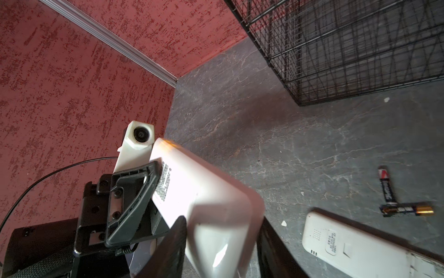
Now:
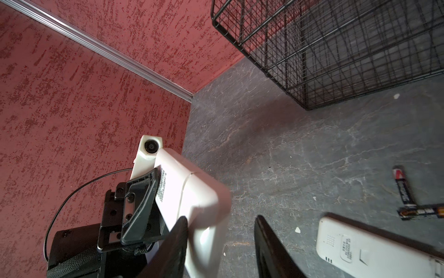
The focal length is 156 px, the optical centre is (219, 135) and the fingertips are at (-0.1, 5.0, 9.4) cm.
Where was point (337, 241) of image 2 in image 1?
[323, 235]
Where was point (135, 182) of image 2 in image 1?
[124, 175]
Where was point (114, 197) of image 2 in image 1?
[97, 191]
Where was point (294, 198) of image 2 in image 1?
[282, 192]
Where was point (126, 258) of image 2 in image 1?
[103, 258]
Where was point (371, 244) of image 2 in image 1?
[354, 238]
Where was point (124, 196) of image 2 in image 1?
[109, 190]
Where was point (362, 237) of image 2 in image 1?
[347, 232]
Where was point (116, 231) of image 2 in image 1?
[97, 231]
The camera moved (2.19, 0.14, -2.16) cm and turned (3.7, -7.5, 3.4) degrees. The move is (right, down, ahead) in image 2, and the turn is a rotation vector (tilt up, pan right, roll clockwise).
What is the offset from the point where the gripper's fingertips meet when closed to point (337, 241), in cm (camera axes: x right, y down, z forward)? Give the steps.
In image 1: (323, 235)
Lens distortion: small
Corrected for the turn = (323, 235) rotated by (-3.7, 7.5, -3.4) degrees = (369, 254)
Shift in x = 369 − 337 = 32 px
Pixels from centre = 369 − 219 = 150 px
Depth = (focal length × move right − pixels from centre × move ahead) ÷ shift = (156 × 2.19 − 150 × (-2.16)) ÷ 32 = (341.64 − (-324)) ÷ 32 = 665.64 ÷ 32 = 20.8 cm
Right of the camera ≈ 15.8 cm
Down from the camera ≈ 13.3 cm
Offset = (right, down, depth) − fingertips = (15.8, 13.3, 20.8) − (-0.1, 5.0, 9.4) = (15.9, 8.3, 11.4) cm
Between the fingers? no
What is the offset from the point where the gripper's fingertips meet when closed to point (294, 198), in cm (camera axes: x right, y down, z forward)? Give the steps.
In image 1: (282, 192)
Lens distortion: small
Corrected for the turn = (282, 192) rotated by (-3.7, 7.5, -3.4) degrees = (313, 203)
Shift in x = 313 − 294 = 19 px
Pixels from centre = 313 − 219 = 94 px
Depth = (focal length × move right − pixels from centre × move ahead) ÷ shift = (156 × 2.19 − 94 × (-2.16)) ÷ 19 = (341.64 − (-203.04)) ÷ 19 = 544.68 ÷ 19 = 28.7 cm
Right of the camera ≈ 13.8 cm
Down from the camera ≈ 10.9 cm
Offset = (right, down, depth) − fingertips = (13.8, 10.9, 28.7) − (-0.1, 5.0, 9.4) = (13.9, 5.9, 19.3) cm
Between the fingers? no
